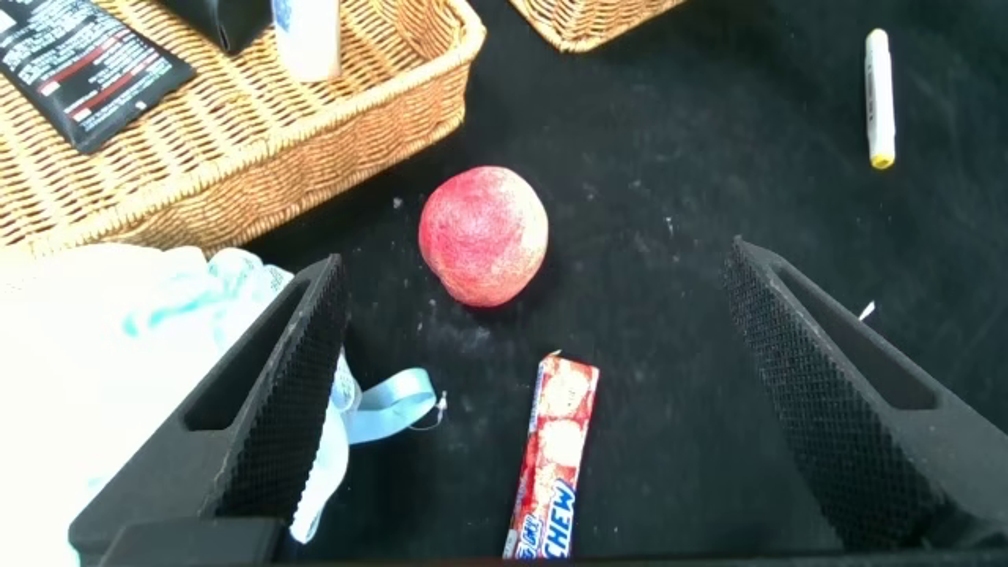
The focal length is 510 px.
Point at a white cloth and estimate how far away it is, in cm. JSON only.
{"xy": [109, 315], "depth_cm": 16.0}
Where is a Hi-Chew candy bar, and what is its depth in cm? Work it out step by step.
Location: (555, 457)
Edge pixels: (525, 453), (581, 464)
Span in pixels = √((581 - 525)² + (464 - 453)²) = 57 px
Physical span ≈ 2.8 cm
Distance = focal length × physical span / span in pixels = 510 × 2.8 / 57 = 25.1 cm
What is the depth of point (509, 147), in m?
0.34
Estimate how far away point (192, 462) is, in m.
0.07
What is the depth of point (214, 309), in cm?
17.9
